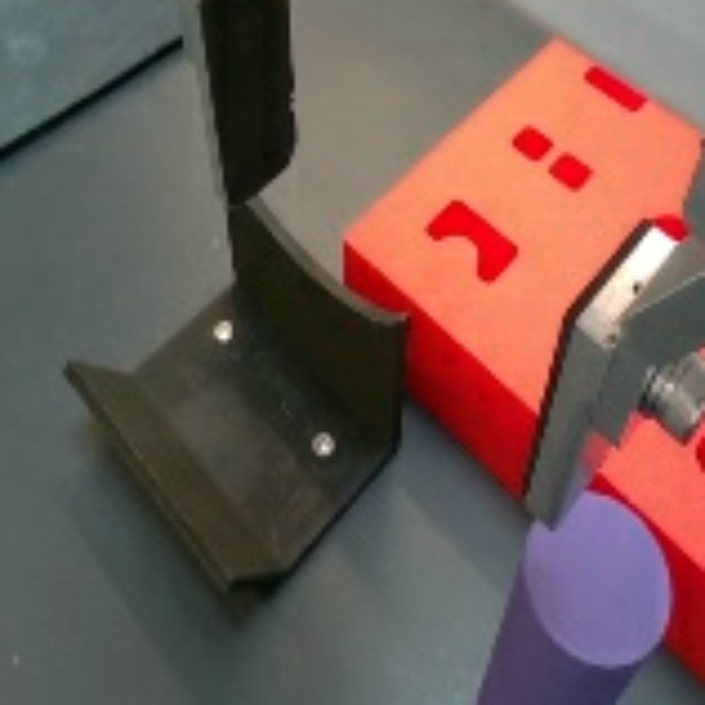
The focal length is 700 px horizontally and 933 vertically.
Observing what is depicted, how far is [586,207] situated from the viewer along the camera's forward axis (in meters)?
0.358

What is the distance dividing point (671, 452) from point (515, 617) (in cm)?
14.9

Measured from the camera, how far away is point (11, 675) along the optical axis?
288 millimetres

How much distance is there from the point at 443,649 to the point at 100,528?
16.4 cm

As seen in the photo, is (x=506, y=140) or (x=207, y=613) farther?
(x=506, y=140)

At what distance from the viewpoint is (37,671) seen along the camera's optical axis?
28.9 centimetres

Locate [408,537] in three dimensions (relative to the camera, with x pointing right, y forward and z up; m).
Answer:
(0.026, 0.321, -0.065)

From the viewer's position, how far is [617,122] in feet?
1.286

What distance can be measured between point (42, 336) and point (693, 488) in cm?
32.6

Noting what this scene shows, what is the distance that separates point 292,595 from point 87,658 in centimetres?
9.0

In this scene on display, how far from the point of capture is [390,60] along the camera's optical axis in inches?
19.90

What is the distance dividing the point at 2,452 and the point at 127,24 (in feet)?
0.825

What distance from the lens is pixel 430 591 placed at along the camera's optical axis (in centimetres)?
30.8

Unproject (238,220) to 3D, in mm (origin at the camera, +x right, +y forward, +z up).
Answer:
(-57, 355, 49)

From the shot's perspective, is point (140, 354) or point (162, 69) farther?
point (162, 69)

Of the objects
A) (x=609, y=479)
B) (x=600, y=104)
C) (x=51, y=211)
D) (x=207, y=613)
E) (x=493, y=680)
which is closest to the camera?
(x=493, y=680)

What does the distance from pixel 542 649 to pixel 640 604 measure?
24 millimetres

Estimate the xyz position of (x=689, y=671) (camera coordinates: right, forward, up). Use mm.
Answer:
(146, 290, -103)

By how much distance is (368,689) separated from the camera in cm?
28.6

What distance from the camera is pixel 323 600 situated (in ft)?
1.002

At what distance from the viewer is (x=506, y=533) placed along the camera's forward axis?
32.2cm

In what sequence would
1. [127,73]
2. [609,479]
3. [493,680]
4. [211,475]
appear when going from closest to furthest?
[493,680] < [609,479] < [211,475] < [127,73]

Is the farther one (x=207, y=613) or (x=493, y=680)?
(x=207, y=613)
